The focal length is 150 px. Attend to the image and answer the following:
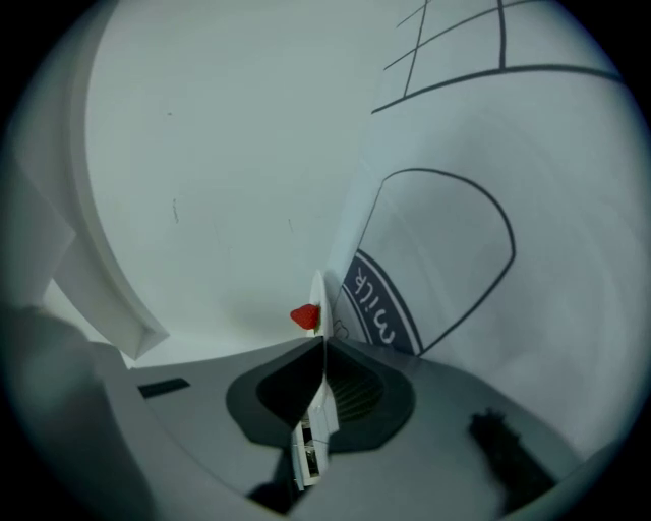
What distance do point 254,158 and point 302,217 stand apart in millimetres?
122

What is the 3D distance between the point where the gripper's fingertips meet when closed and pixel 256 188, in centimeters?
22.4

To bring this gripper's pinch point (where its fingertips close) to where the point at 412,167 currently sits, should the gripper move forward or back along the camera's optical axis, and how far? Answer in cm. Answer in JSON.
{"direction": "back", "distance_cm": 2.0}

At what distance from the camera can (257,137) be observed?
17.5 cm

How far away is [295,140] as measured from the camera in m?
0.19

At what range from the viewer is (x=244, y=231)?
25.9 centimetres

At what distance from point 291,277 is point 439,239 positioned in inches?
12.20

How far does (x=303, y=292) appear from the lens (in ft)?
1.26

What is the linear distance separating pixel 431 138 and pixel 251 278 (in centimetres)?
37.0

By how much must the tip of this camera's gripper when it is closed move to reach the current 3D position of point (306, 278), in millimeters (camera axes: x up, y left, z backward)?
(6, 39, -249)

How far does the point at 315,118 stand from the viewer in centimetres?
17.2

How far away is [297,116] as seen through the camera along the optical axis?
0.547 ft

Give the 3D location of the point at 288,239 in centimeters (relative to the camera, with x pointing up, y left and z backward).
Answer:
(3.6, 7.2, -28.6)

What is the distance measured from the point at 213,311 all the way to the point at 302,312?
38.7cm

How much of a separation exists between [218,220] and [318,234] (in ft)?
0.61

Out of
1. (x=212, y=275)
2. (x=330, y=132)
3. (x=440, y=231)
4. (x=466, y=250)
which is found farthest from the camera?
(x=212, y=275)

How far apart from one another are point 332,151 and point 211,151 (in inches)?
7.20

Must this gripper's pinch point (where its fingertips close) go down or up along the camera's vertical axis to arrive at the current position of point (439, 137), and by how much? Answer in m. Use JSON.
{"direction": "up", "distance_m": 0.124}

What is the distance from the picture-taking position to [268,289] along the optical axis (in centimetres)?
35.8

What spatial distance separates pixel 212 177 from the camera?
19.2 centimetres

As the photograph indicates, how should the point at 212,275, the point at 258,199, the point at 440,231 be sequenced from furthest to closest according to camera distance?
the point at 212,275, the point at 258,199, the point at 440,231

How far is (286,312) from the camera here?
1.408ft

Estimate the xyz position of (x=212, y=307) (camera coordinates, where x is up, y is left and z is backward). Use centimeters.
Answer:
(-14.1, 32.5, -36.7)

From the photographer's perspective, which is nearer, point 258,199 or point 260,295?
point 258,199

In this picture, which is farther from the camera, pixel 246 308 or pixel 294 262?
pixel 246 308

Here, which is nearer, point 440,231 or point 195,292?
point 440,231

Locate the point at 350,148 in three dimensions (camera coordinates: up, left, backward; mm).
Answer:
(167, -36, -203)
